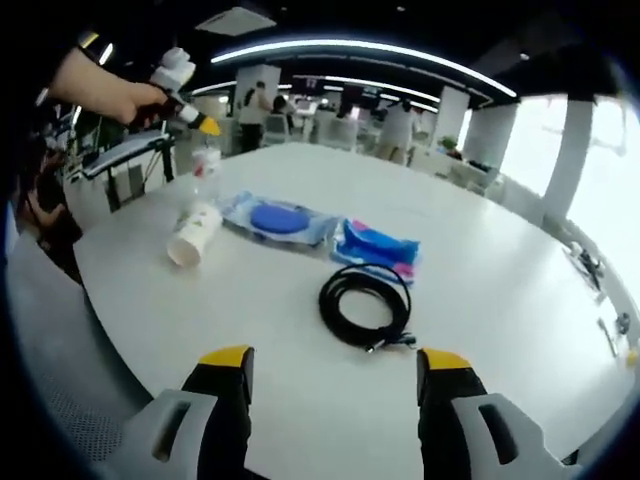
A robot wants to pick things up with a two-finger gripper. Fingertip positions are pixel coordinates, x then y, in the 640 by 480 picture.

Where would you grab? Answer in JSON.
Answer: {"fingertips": [[365, 297], [393, 277]]}

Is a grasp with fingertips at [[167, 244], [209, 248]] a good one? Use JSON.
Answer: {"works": true}

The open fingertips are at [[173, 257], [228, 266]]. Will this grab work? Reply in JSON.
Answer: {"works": false, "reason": "slips"}

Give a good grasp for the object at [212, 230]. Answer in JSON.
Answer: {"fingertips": [[172, 232], [217, 239]]}

